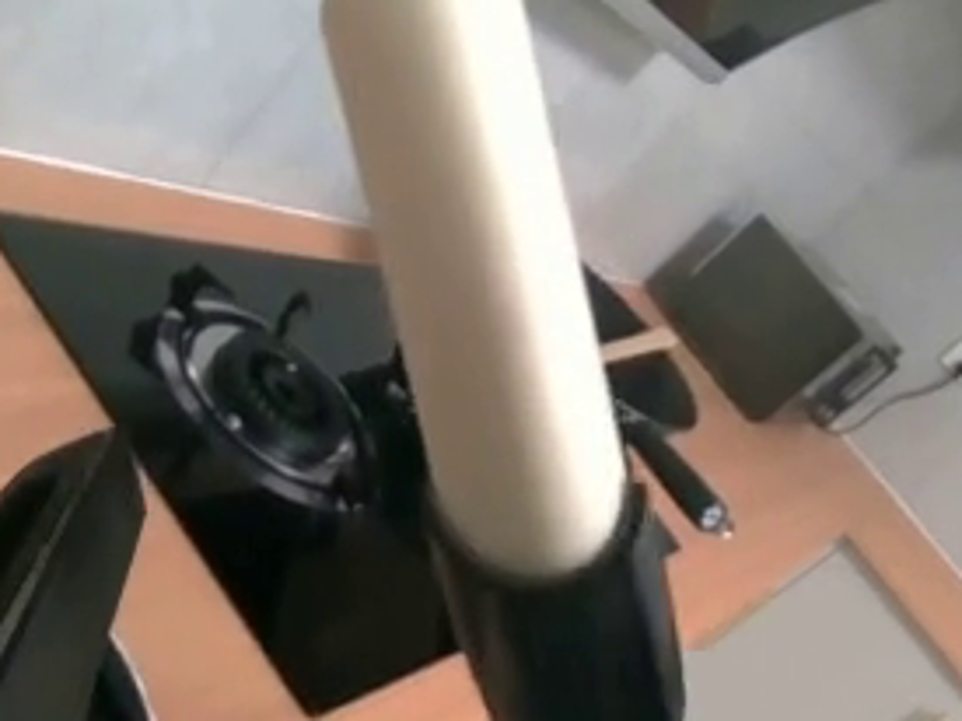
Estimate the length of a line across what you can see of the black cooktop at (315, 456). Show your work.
Physical size ≈ 40.4 cm
Endpoints: (173, 238), (445, 653)
Apparent size = sqrt((445 - 173)^2 + (653 - 238)^2) = 496 px
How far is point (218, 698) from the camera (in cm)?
63.3
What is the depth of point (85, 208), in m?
0.860
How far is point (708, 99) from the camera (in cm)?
144.8
